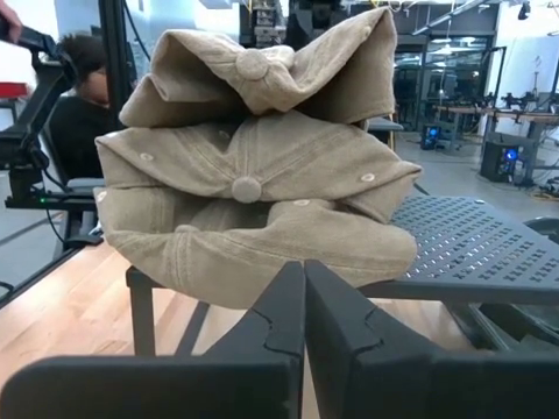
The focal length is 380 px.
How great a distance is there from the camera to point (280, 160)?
20.6 cm

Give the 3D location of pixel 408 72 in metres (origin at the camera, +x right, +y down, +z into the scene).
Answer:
(1.689, -1.798, 4.984)

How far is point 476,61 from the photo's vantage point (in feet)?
15.546

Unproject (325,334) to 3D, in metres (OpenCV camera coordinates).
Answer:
(0.010, 0.026, 0.078)

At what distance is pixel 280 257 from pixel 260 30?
1.361 ft

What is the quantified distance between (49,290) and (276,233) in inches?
16.99

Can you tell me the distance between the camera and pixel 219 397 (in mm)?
35

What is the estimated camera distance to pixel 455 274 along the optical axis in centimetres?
24.4

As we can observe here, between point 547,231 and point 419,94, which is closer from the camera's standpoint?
point 547,231

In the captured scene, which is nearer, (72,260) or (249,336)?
(249,336)

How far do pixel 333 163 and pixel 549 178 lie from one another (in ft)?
14.490

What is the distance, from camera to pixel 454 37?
15.526ft

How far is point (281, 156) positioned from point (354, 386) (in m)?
0.156

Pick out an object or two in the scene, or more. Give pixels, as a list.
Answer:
- person (94, 135)
- tan hat (247, 199)

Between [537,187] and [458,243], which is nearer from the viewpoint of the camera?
[458,243]

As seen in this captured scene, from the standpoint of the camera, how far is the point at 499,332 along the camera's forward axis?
1.343 feet

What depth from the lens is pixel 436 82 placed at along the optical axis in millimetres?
4940

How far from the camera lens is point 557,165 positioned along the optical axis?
377.9cm
